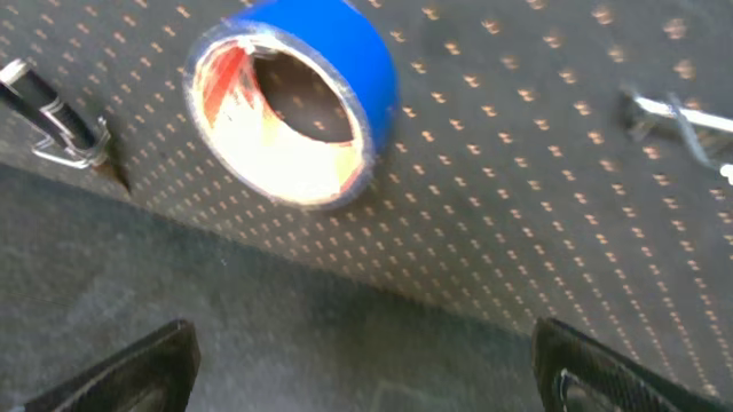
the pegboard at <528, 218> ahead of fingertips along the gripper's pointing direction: 144 mm.
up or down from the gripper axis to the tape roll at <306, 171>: Down.
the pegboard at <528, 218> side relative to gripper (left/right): Right.
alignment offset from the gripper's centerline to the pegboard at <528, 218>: Right: 105 mm and down: 48 mm.
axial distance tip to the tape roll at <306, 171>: 157 mm.
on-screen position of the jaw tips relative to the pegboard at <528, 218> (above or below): Below.
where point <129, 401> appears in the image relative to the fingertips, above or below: Below.
